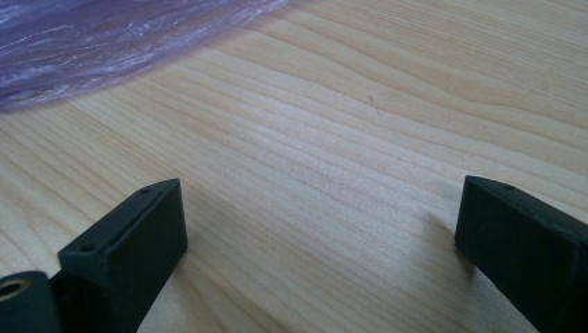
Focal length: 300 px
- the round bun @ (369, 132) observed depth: not found
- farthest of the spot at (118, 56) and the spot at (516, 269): the spot at (118, 56)
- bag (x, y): (104, 42)
